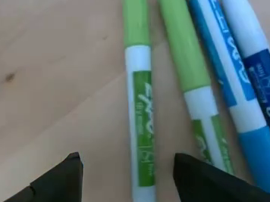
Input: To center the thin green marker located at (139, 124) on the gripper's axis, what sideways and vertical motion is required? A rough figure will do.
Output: Right by 0 centimetres, then up by 2 centimetres.
